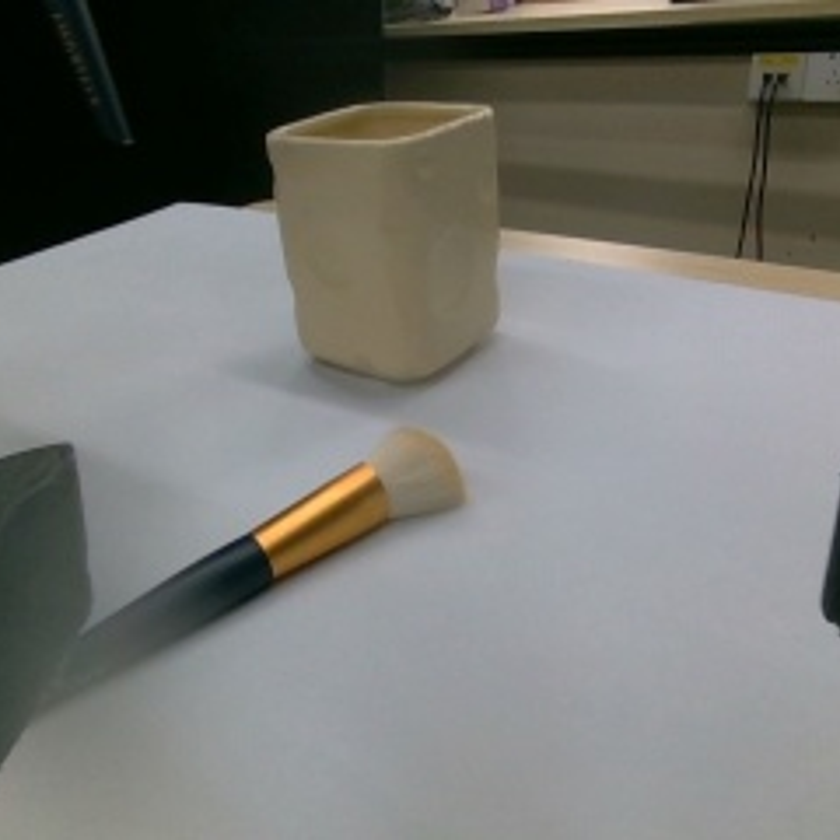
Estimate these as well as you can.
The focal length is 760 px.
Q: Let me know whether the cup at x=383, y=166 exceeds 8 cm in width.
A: yes
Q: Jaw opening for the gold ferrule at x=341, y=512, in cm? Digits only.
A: 1.9
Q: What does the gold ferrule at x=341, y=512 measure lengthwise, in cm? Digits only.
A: 4.5
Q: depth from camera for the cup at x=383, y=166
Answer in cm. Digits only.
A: 29.1
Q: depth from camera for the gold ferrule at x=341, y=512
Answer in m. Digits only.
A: 0.249
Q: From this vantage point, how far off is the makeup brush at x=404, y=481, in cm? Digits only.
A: 25.7
